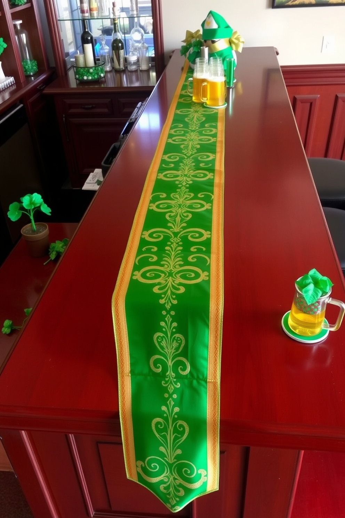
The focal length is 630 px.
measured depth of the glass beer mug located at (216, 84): 209 centimetres
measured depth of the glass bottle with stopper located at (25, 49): 305 centimetres
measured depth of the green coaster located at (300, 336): 132 centimetres
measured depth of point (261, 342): 133 centimetres
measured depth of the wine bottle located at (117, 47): 308 centimetres
